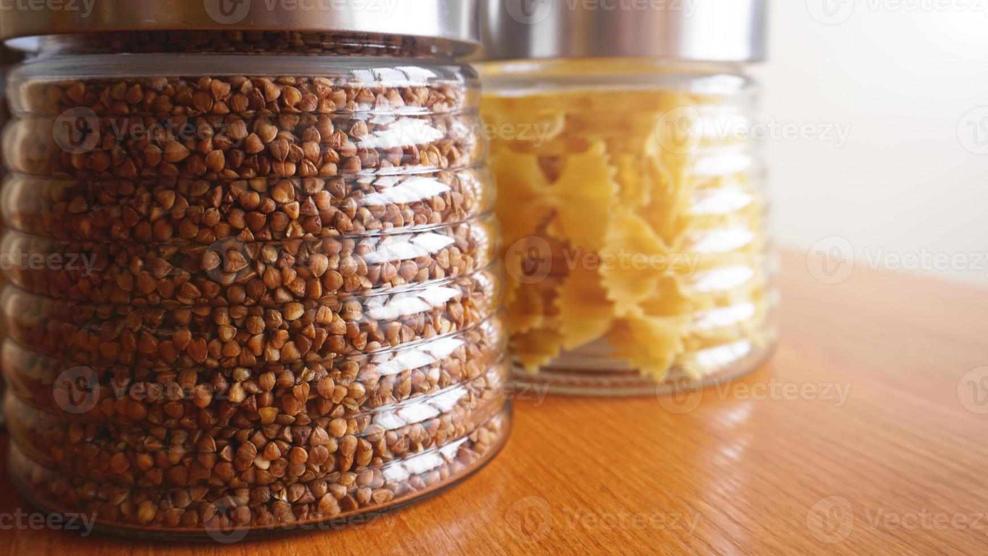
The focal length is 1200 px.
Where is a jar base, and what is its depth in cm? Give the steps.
Position in the image: (266, 529)
Edge pixels: (33, 506), (503, 446)
Size in pixels = √((503 - 33)² + (506 - 446)²) = 474 px
True size ≈ 10.0 cm
Depth = focal length · true size / size in pixels = 1200 · 10.0 / 474 = 25.3 cm
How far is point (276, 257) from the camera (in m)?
0.239
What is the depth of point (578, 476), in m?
0.278
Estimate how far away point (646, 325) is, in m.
0.317
